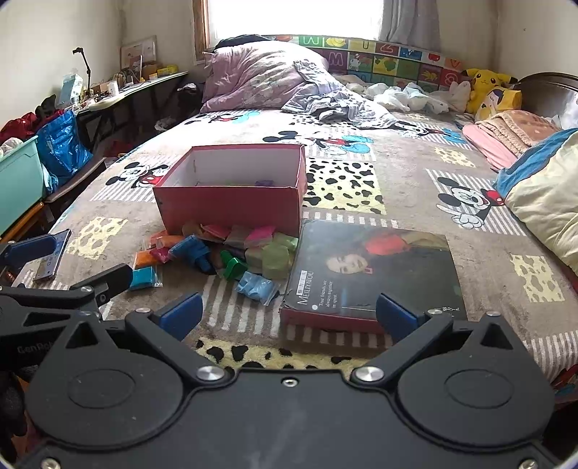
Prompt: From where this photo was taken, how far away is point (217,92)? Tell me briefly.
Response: Looking through the camera, point (217,92) is about 129 centimetres away.

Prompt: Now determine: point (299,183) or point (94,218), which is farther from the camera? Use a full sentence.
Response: Between point (299,183) and point (94,218), the more distant from the lens is point (94,218).

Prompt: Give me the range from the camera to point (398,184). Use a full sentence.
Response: From where the picture was taken, point (398,184) is about 65 centimetres away.

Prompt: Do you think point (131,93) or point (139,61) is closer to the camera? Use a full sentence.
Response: When point (131,93) and point (139,61) are compared by distance to the camera, the closer is point (131,93).

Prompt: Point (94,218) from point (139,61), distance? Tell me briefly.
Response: The straight-line distance between point (94,218) and point (139,61) is 178 centimetres.

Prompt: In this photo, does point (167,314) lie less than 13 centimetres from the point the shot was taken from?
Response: yes

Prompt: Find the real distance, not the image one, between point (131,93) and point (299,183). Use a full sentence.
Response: The actual distance between point (131,93) and point (299,183) is close to 140 centimetres.

